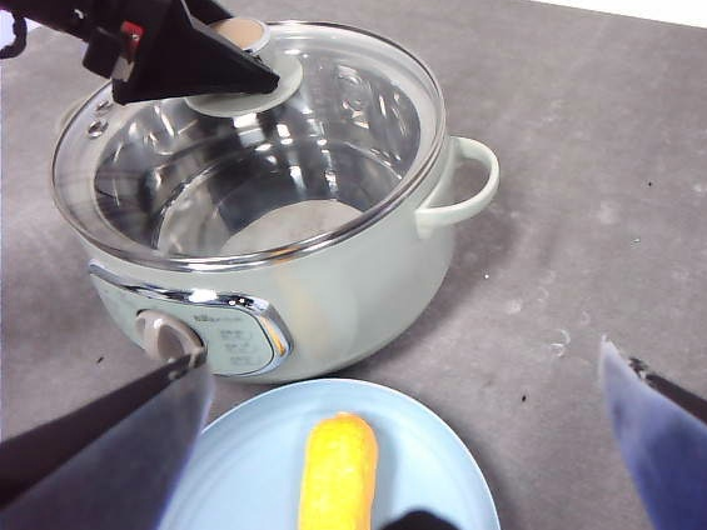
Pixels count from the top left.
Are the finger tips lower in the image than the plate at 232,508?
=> No.
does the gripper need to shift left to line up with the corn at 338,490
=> yes
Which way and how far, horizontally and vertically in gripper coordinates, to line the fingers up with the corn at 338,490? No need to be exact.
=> To line the gripper up with the corn at 338,490 in its own frame, it should move 4 centimeters to the left and 16 centimeters down.
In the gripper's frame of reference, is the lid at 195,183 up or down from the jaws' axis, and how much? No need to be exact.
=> The TCP, moving up or down in the gripper's own frame to center on the lid at 195,183, needs to go 3 centimeters down.
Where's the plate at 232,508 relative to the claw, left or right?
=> Left, I think.
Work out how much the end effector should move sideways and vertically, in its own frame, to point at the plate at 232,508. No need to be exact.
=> The gripper should go 10 centimeters to the left and 18 centimeters down.
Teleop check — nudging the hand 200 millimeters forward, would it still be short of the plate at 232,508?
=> no
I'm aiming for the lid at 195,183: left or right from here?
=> Easy: left.
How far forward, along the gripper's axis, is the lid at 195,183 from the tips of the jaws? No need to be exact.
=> The lid at 195,183: 31 centimeters.
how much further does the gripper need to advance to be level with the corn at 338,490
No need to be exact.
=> Approx. 13 centimeters.
